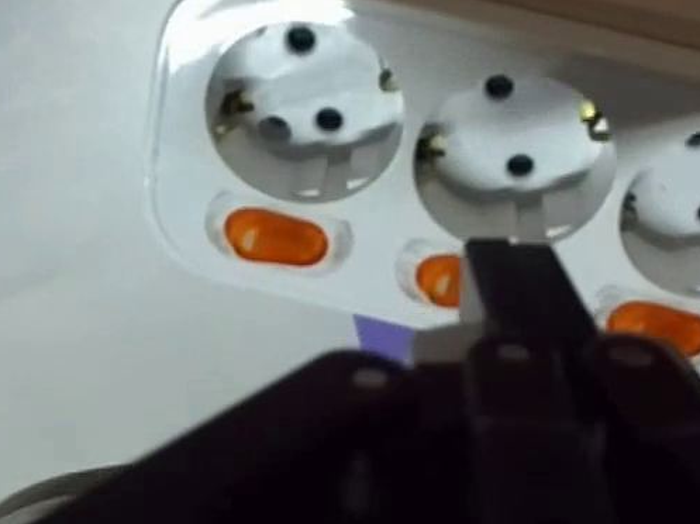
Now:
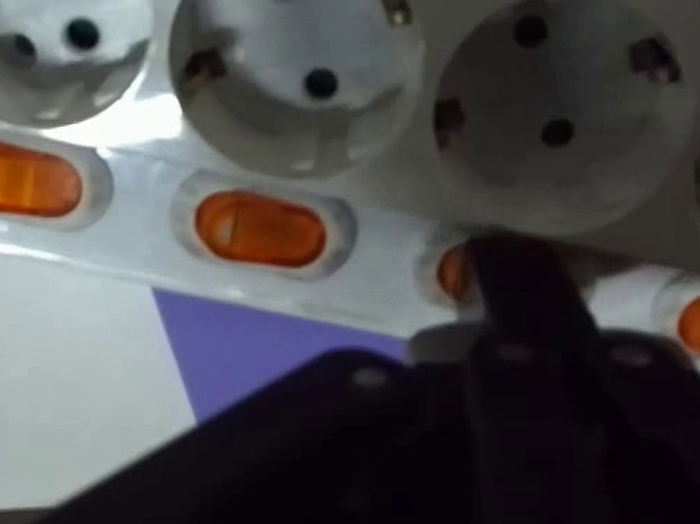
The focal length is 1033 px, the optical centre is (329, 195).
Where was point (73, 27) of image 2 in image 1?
[322, 114]
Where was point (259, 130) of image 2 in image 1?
[469, 203]
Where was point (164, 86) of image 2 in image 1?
[406, 177]
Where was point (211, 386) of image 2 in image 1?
hidden
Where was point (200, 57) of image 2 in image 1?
[424, 143]
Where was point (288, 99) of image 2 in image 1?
[491, 176]
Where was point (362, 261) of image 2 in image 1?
hidden
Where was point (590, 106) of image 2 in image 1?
out of view
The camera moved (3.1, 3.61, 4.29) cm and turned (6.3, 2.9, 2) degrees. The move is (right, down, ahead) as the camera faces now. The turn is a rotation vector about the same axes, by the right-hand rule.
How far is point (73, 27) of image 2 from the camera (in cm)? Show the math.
Same point in image 1: (322, 114)
Lens distortion: small
With the camera's turn undone = (322, 114) rotated by (-6.3, -2.9, -2) degrees = (269, 229)
Shift in y = 229 - 27 = 202 px
Pixels from centre = 229 - 195 = 34 px
Depth = (focal length * move down - pixels from centre * move ahead) / shift = (1033 * 3.61 - 34 * 4.29) / 202 = (3729.13 - 145.86) / 202 = 3583.27 / 202 = 17.7 cm
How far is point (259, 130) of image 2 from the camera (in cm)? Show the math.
Same point in image 1: (469, 203)
Lens distortion: small
With the camera's turn undone = (469, 203) rotated by (-6.3, -2.9, -2) degrees = (419, 313)
Shift in y = 313 - 130 = 183 px
Pixels from centre = 313 - 195 = 118 px
Depth = (focal length * move down - pixels from centre * move ahead) / shift = (1033 * 3.61 - 118 * 4.29) / 183 = (3729.13 - 506.22) / 183 = 3222.91 / 183 = 17.6 cm
